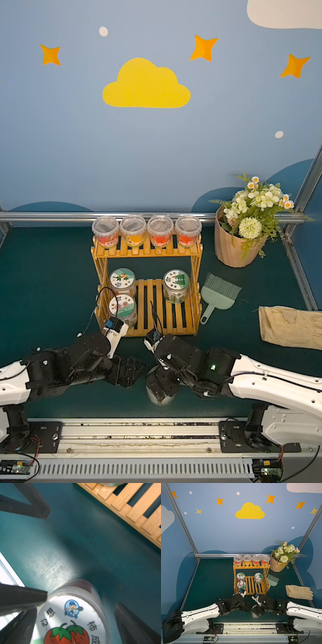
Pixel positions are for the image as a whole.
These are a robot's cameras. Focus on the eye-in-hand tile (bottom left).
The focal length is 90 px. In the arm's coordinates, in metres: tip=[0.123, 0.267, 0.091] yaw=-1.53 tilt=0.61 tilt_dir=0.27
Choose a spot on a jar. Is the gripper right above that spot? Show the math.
Jar: at (71, 622)
Where the gripper would land: (75, 610)
Offset right in the picture ≈ -0.002 m
Offset up in the picture ≈ -0.007 m
Picture right, in the arm's axes = (cos(yaw), sin(yaw)) = (cos(-1.53), sin(-1.53)) = (0.041, -0.999)
Picture up, in the arm's axes = (-sin(yaw), cos(yaw)) = (0.999, 0.041)
Move = offset right · picture right + offset up · picture up = -0.002 · (0.041, -0.999) + (-0.007) · (0.999, 0.041) = (-0.007, 0.002) m
New position = tip + move = (0.123, 0.267) + (-0.007, 0.002) = (0.116, 0.269) m
Distance to move = √((-0.007)² + 0.002²) = 0.007 m
Lined up (within 0.02 m)? 0.007 < 0.02, so yes
